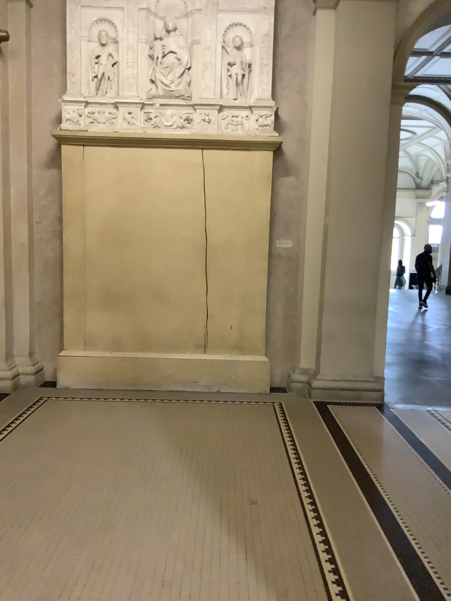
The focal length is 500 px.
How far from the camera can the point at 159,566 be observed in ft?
8.00

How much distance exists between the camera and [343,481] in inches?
131

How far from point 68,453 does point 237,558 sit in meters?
1.66

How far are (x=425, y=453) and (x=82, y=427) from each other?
2.72m

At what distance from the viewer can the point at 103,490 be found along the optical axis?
10.2 ft

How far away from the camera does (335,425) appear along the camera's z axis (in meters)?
4.35

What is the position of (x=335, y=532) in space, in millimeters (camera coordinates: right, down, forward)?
(610, 1309, 2730)

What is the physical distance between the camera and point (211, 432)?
412cm

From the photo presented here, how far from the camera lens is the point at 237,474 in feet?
11.2

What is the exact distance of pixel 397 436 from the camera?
412 cm

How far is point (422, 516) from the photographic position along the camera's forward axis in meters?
2.92

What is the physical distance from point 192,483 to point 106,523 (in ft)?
2.18

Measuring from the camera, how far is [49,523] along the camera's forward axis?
2.75 metres

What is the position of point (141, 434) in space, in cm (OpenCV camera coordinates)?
(-67, 113, 402)

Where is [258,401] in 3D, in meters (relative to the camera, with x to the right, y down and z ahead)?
(0.33, 1.06, 4.93)
